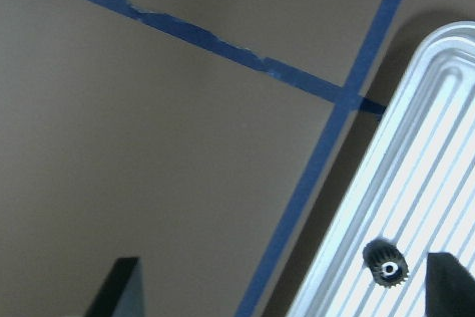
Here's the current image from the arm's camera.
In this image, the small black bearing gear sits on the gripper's right.
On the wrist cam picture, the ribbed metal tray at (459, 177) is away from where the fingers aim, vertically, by 0.1 in up.
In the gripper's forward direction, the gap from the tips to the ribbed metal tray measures 4.2 in.
